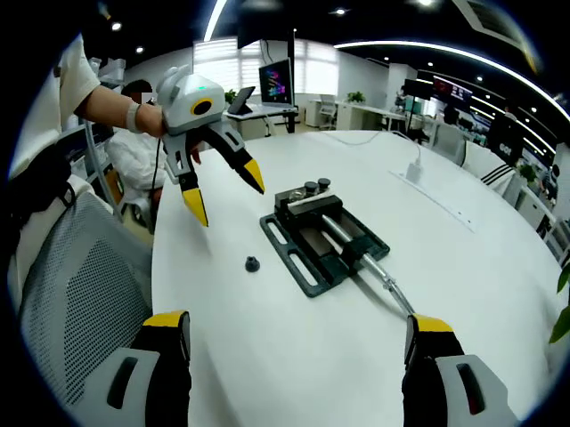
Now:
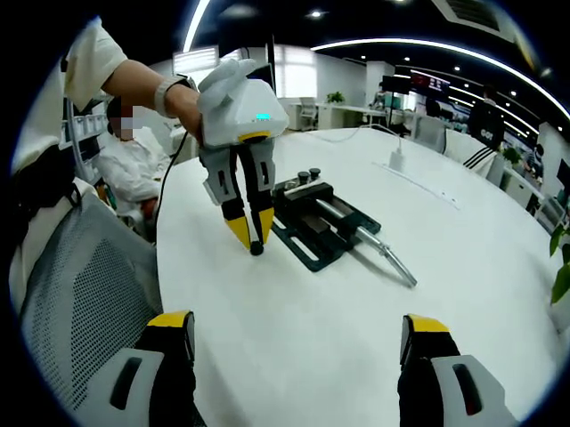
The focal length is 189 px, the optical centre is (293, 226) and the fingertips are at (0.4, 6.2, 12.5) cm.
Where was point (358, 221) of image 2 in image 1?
[365, 247]
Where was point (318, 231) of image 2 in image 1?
[320, 254]
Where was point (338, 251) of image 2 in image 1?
[339, 277]
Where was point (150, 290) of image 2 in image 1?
[146, 293]
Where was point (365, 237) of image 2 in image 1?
[370, 267]
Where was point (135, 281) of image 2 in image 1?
[132, 283]
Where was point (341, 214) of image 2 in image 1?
[348, 237]
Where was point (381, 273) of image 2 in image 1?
[383, 305]
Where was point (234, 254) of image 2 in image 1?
[230, 268]
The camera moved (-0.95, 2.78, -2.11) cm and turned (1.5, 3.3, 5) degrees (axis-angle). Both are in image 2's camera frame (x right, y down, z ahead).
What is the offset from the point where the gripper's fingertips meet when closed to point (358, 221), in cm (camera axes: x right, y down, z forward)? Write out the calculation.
Match in image 1: (365, 247)
Lens distortion: small
Corrected for the turn = (365, 247) rotated by (-1.5, -3.3, -5) degrees = (355, 246)
Parallax in y = 246 - 221 = 25 px
Pixels from centre = 246 - 226 = 20 px
Depth = (focal length * move down - pixels from centre * move ahead) / parallax = (189 * 2.78 - 20 * (-2.11)) / 25 = (525.42 - (-42.2)) / 25 = 567.62 / 25 = 22.7 cm
Right of the camera ~ 8.1 cm
Down from the camera ~ -0.6 cm
Offset = (right, down, depth) - fingertips = (8.1, -0.6, 22.7) - (0.4, 6.2, 12.5) = (7.7, -6.8, 10.2) cm
Would the fingertips close on that exact spot? no
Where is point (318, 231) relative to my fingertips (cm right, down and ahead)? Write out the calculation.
Match in image 1: (320, 254)
Lens distortion: small
Corrected for the turn = (320, 254) rotated by (-1.5, -3.3, -5) degrees = (312, 257)
Parallax in y = 257 - 231 = 26 px
Pixels from centre = 257 - 226 = 31 px
Depth = (focal length * move down - pixels from centre * move ahead) / parallax = (189 * 2.78 - 31 * (-2.11)) / 26 = (525.42 - (-65.41)) / 26 = 590.83 / 26 = 22.7 cm
Right of the camera = (x - centre x) * depth / focal length = (318 - 293) * 22.7 / 189 = 3.0 cm
Down from the camera = (y - centre y) * depth / focal length = (231 - 226) * 22.7 / 189 = 0.6 cm
Offset = (right, down, depth) - fingertips = (3.0, 0.6, 22.7) - (0.4, 6.2, 12.5) = (2.6, -5.6, 10.2) cm
Would the fingertips close on that exact spot? no
